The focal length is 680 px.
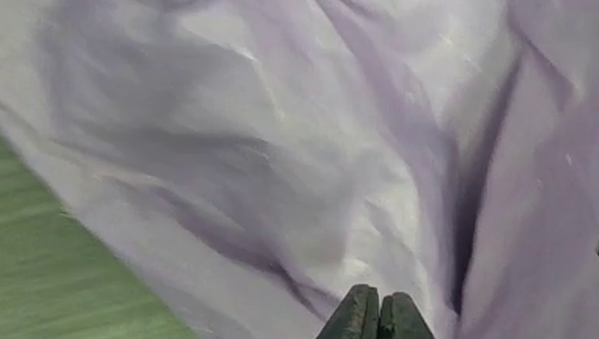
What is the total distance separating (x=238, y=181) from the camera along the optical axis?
0.590 feet

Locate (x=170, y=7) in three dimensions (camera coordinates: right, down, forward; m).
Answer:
(-0.030, -0.038, 0.170)

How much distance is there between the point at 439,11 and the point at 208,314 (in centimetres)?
11.2

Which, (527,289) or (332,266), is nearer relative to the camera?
(332,266)

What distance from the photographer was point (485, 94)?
217mm

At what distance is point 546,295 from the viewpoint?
0.231 metres

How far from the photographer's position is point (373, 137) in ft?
0.624

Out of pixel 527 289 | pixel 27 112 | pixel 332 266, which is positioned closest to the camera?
pixel 27 112

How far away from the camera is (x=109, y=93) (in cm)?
16.9

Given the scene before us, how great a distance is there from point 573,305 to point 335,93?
12.8 cm

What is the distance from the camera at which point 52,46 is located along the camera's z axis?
0.540 ft

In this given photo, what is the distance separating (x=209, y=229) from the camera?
0.181 m

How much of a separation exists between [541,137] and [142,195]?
0.434 ft

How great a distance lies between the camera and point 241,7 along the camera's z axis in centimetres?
17.6

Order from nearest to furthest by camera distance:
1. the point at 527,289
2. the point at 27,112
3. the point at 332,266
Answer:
the point at 27,112 < the point at 332,266 < the point at 527,289

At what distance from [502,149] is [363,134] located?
0.057 meters

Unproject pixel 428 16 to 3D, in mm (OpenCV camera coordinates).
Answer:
(39, -46, 206)

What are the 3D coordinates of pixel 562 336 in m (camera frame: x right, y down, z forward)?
(0.099, 0.063, 0.242)

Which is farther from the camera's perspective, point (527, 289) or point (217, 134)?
point (527, 289)

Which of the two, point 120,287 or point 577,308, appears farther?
point 577,308

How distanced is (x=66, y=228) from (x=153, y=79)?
0.043m

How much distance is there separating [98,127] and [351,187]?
66 millimetres

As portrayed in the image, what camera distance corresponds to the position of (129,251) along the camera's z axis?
6.89 inches
